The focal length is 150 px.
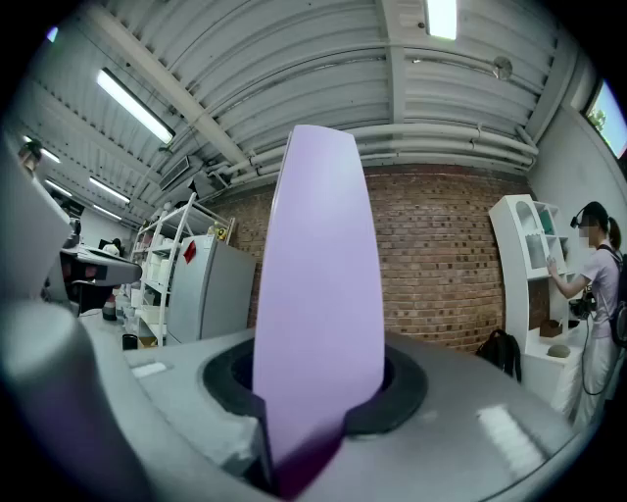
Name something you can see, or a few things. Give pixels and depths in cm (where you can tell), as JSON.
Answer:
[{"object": "person", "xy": [594, 281]}, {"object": "folder", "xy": [319, 294], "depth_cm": 6.8}]

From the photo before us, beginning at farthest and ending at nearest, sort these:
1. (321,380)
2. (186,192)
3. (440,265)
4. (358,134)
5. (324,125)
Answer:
1. (186,192)
2. (324,125)
3. (358,134)
4. (440,265)
5. (321,380)

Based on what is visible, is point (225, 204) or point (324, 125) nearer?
point (324, 125)

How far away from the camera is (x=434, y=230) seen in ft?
3.520

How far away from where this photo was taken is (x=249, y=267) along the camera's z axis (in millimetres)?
1347

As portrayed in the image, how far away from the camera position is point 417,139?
1081 mm

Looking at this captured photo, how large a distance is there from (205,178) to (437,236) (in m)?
2.927

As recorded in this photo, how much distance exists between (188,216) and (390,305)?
2.242 m

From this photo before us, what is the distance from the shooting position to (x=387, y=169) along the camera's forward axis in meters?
1.428

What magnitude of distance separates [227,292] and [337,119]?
6.844 feet

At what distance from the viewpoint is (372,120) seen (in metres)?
1.288

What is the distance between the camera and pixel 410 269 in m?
1.050

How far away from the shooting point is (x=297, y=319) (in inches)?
2.43

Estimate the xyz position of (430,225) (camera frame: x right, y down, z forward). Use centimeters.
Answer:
(104.6, -20.1, 109.7)

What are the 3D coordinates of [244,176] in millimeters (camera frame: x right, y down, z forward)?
(-884, -936, 1720)

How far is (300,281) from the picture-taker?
6.8 centimetres

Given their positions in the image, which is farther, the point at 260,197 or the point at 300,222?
the point at 260,197

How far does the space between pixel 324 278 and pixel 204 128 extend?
2.249 metres
